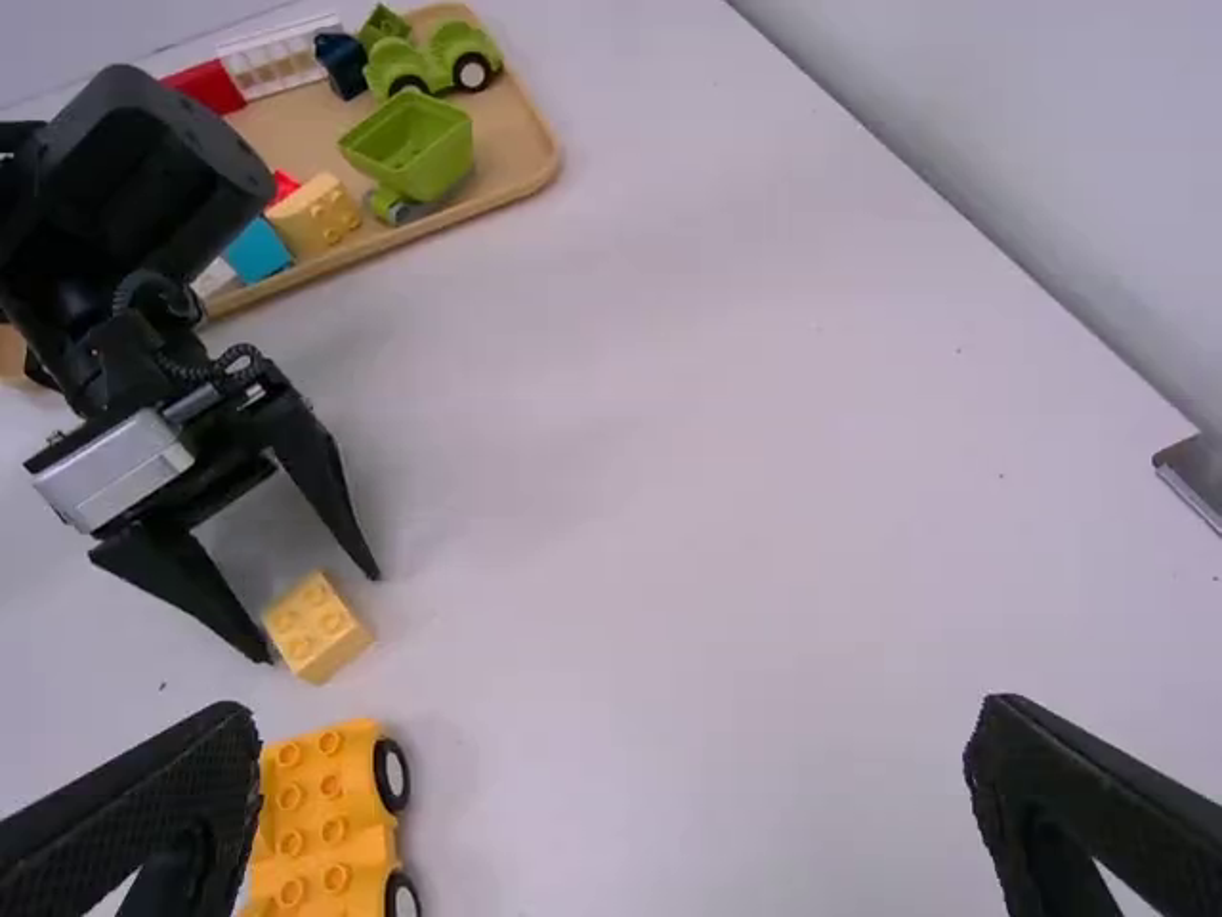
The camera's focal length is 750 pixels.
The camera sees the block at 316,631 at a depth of 317 millimeters.
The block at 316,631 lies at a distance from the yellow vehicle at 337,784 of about 67 millimeters.
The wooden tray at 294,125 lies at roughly 566 millimeters from the camera.
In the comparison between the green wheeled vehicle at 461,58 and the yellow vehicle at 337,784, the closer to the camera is the yellow vehicle.
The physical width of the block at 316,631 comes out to 32 millimeters.
